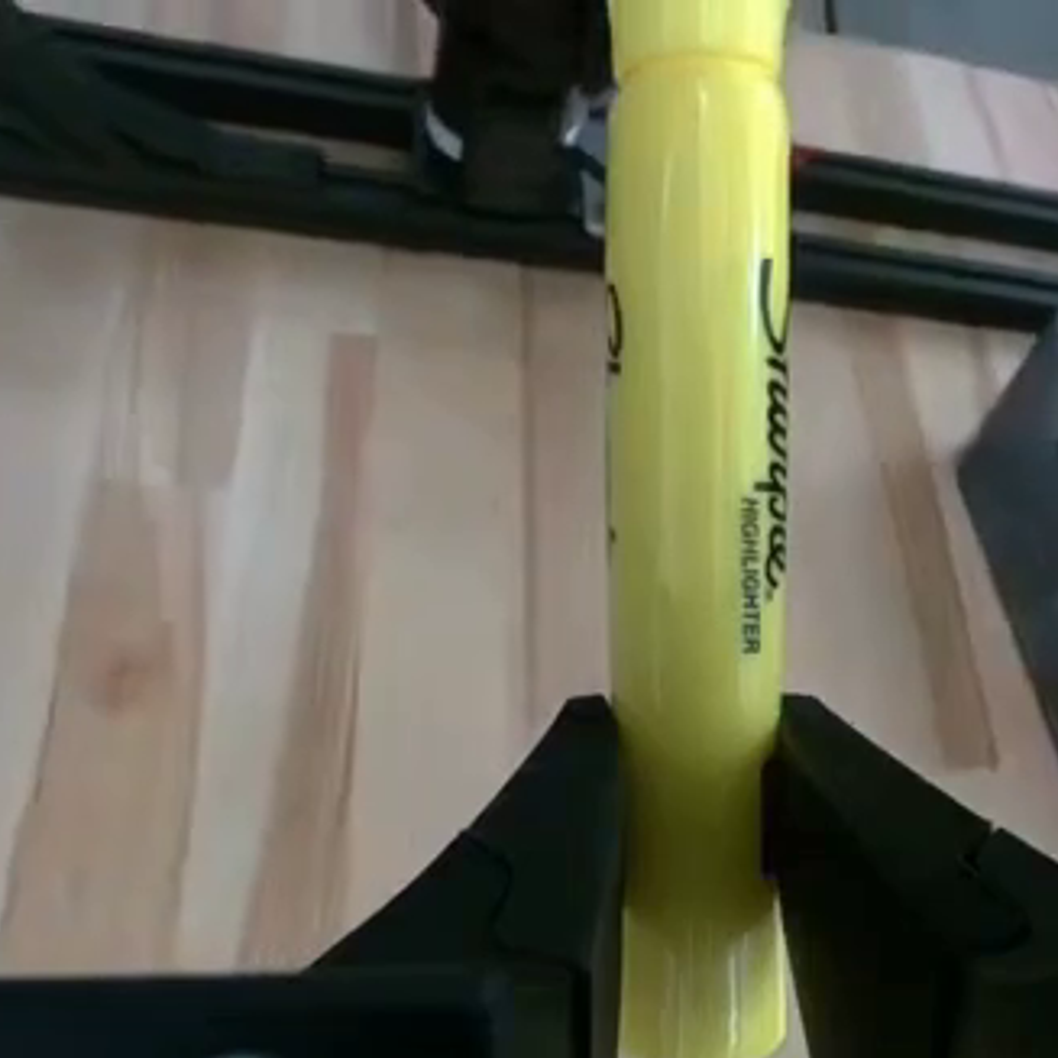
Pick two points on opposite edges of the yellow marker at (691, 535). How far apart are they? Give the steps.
True size ≈ 1.6 cm
Edges: (613, 535), (784, 535)
Size in the image = 784 − 613 = 171 px
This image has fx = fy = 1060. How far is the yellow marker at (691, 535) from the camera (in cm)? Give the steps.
Distance = focal length × true size ÷ size in the image = 1060 × 1.6 ÷ 171 = 9.9 cm
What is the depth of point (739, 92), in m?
0.091
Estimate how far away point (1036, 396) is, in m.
0.369
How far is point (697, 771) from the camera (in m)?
0.095
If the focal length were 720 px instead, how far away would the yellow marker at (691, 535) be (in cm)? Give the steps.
Distance = focal length × true size ÷ size in the image = 720 × 1.6 ÷ 171 = 6.7 cm
